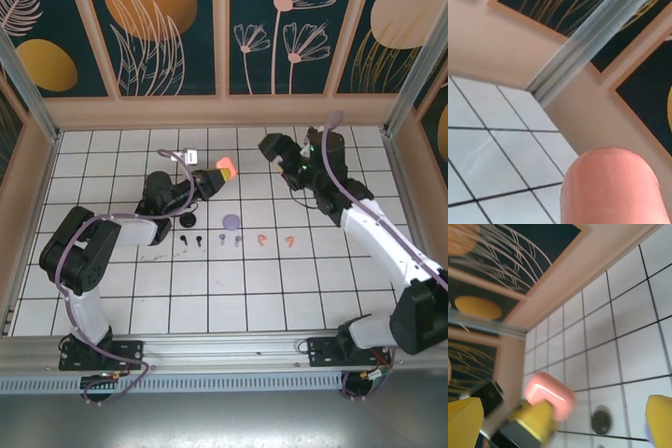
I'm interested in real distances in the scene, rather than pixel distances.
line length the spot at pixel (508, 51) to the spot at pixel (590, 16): 7 inches
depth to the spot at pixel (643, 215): 3 inches
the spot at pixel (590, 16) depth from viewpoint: 29 inches
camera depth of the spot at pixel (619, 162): 3 inches
